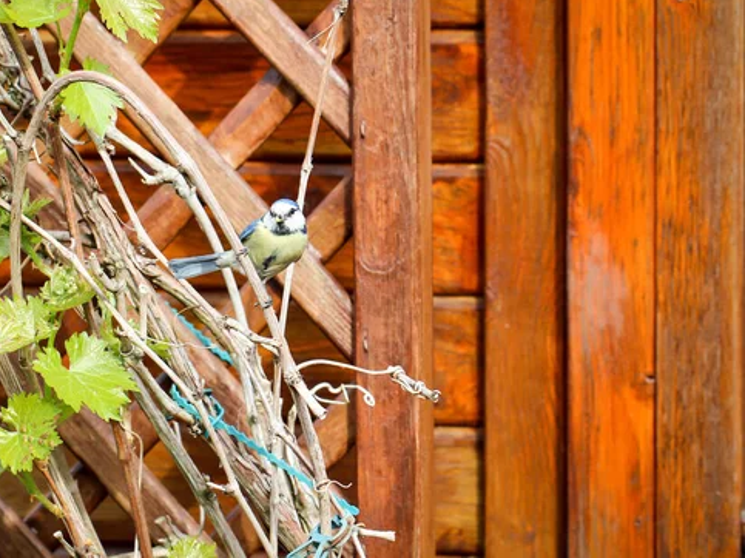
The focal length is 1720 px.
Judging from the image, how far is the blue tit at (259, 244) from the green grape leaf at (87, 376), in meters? 0.2
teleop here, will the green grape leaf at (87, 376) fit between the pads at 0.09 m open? Yes
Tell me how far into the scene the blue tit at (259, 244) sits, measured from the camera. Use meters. 1.3
